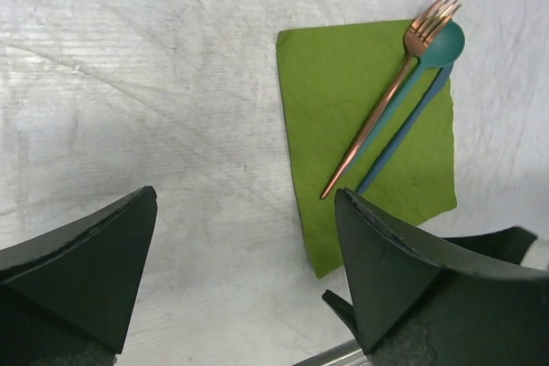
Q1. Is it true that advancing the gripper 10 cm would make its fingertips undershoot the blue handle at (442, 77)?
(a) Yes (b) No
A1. a

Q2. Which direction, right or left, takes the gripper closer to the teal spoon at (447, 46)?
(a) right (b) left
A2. a

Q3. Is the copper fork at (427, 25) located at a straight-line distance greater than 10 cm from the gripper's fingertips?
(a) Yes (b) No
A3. a

